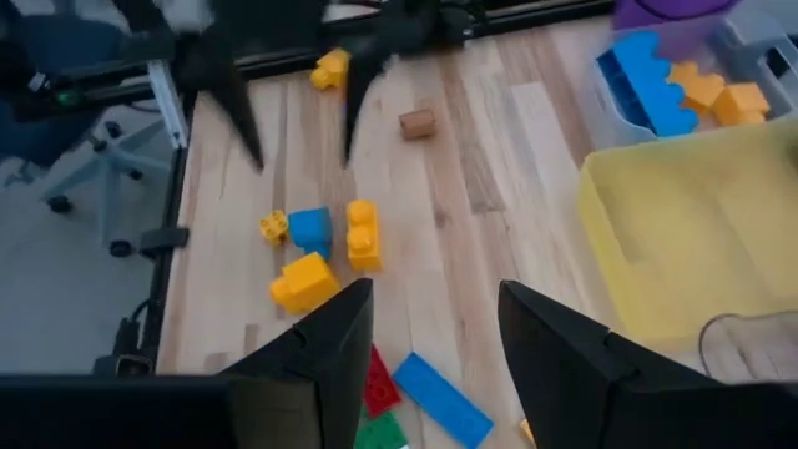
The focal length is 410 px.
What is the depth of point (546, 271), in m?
0.426
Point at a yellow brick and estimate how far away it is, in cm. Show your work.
Pixel: (364, 255)
Edge pixels: (359, 199), (366, 269)
Size in the image = √((366 − 359)² + (269 − 199)²) = 70 px
True size ≈ 7.4 cm
Distance from the camera = focal length × true size / size in the image = 410 × 7.4 / 70 = 43.3 cm
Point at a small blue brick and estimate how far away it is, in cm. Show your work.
Pixel: (430, 391)
Edge pixels: (430, 415), (454, 388)
Size in the image = √((454 − 430)² + (415 − 388)²) = 36 px
True size ≈ 3.2 cm
Distance from the camera = focal length × true size / size in the image = 410 × 3.2 / 36 = 36.4 cm
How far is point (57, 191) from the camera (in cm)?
156.9
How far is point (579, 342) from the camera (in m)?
0.069
